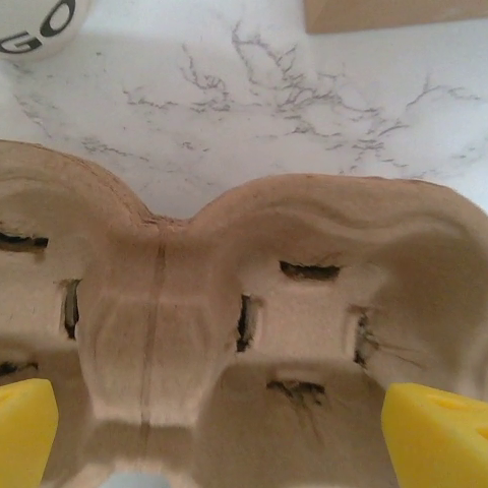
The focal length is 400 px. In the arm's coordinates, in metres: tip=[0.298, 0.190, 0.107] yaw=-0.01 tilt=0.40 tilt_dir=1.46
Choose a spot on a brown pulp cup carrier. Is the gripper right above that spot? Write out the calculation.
Brown pulp cup carrier: pixel (219, 348)
Going straight down, the gripper lands at: (216, 365)
Gap right in the picture ≈ 0.001 m
Gap up in the picture ≈ 0.004 m
Picture right, in the arm's axes = (cos(yaw), sin(yaw)) = (cos(-0.01), sin(-0.01)) = (1.000, -0.010)
Picture up, in the arm's axes = (-sin(yaw), cos(yaw)) = (0.010, 1.000)
Move = gap right * picture right + gap up * picture up = 0.001 * (1.000, -0.010) + 0.004 * (0.010, 1.000) = (0.001, 0.004) m
Goal = tip + move = (0.298, 0.190) + (0.001, 0.004) = (0.299, 0.194) m
Length of the move = sqrt(0.001^2 + 0.004^2) = 0.004 m
Lined up (within 0.02 m)? 0.004 < 0.02, so yes
